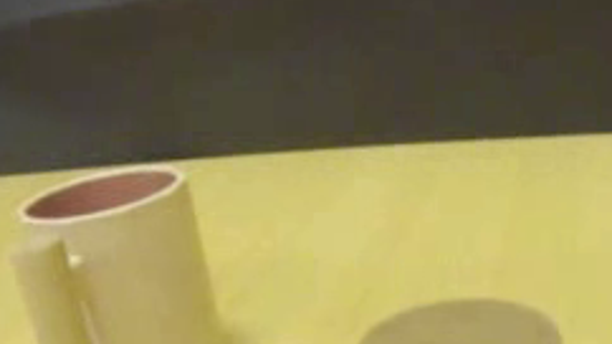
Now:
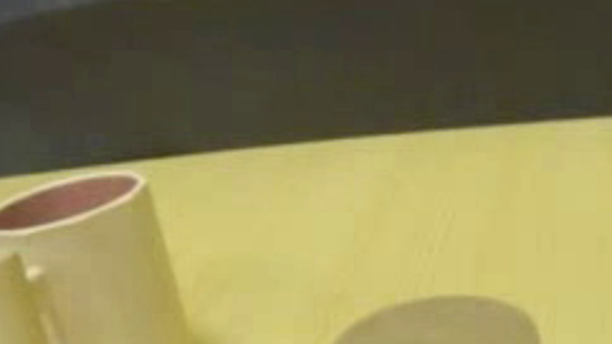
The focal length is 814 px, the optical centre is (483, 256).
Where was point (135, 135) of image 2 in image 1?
[157, 135]
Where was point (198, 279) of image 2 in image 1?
[229, 274]
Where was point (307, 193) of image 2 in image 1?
[329, 198]
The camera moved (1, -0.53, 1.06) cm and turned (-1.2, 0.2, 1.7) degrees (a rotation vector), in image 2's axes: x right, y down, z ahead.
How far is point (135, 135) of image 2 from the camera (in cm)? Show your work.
Same point in image 1: (157, 135)
Lens distortion: too large to triangulate
Estimated depth ≈ 73.0 cm
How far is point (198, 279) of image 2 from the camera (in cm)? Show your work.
Same point in image 1: (229, 274)
Lens distortion: too large to triangulate
Estimated depth ≈ 44.4 cm
